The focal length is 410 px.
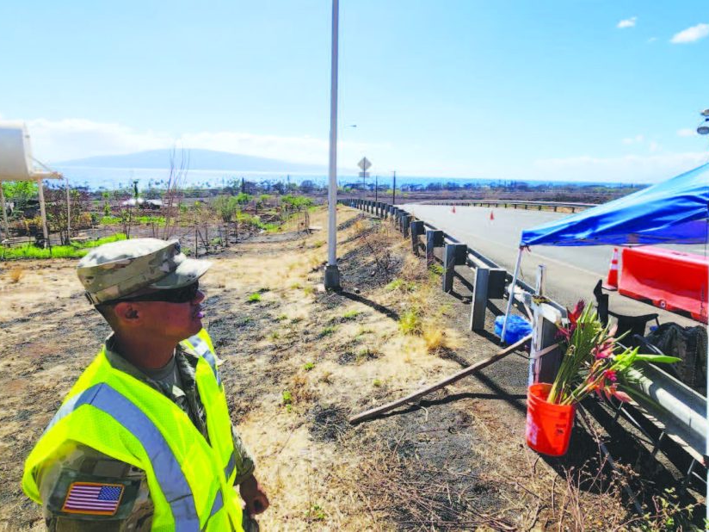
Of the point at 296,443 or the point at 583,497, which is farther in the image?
the point at 296,443

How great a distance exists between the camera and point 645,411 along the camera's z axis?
3.49 meters

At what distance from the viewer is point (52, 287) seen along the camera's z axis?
11.3 m

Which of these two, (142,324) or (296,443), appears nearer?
(142,324)

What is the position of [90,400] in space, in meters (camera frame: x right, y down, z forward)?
(-0.88, 0.45, 1.33)

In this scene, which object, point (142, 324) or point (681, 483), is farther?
point (681, 483)

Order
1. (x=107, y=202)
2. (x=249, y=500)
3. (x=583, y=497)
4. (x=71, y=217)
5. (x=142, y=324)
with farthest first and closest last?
1. (x=107, y=202)
2. (x=71, y=217)
3. (x=583, y=497)
4. (x=249, y=500)
5. (x=142, y=324)

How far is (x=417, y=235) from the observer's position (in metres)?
11.7

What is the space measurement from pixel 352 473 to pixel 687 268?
7.80 metres

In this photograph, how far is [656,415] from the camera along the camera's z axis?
11.1 feet

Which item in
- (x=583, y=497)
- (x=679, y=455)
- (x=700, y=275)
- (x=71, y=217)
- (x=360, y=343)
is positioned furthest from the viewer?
(x=71, y=217)

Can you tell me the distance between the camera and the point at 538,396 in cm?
353

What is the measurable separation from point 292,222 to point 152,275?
2993cm

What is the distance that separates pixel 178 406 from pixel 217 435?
0.26 metres

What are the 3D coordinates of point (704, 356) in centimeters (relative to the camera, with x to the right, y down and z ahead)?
(339, 88, 423)

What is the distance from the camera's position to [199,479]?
1.48m

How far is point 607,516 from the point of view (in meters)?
2.84

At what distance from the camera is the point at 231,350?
21.8 feet

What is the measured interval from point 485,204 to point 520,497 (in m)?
45.5

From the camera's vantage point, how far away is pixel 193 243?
2085 cm

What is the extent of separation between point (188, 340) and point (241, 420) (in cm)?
275

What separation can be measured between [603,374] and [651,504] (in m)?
0.89

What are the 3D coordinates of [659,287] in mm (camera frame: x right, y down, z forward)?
(6000, 433, 8545)
